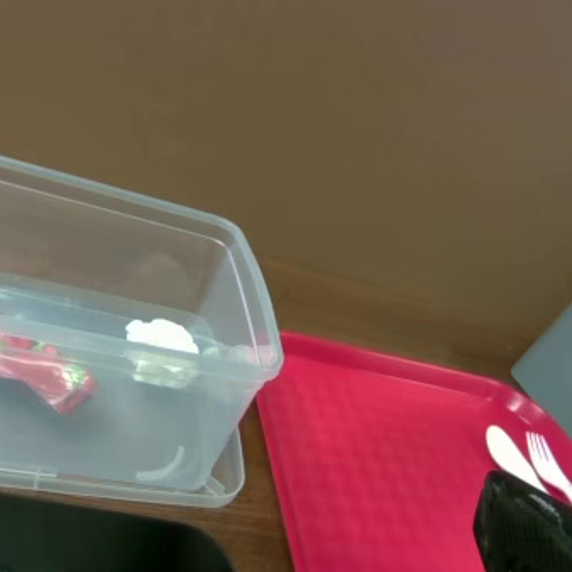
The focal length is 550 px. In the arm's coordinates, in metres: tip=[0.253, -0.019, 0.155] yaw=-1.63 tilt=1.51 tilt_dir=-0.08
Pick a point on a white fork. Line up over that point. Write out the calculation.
White fork: pixel (545, 466)
Where the gripper would land: below the picture
Gap right in the picture ≈ 0.335 m
Gap up in the picture ≈ 0.252 m
Picture right, in the arm's axes = (cos(yaw), sin(yaw)) = (cos(-1.63), sin(-1.63)) = (-0.059, -0.998)
Picture up, in the arm's axes = (-sin(yaw), cos(yaw)) = (0.998, -0.059)
Move = gap right × picture right + gap up × picture up = 0.335 × (-0.059, -0.998) + 0.252 × (0.998, -0.059) = (0.232, -0.349) m
Target = tip + move = (0.253, -0.019) + (0.232, -0.349) = (0.485, -0.368) m
Length of the move = √(0.232² + (-0.349)²) = 0.419 m
Lined up already (within 0.02 m)? 0.419 ≥ 0.02, so no
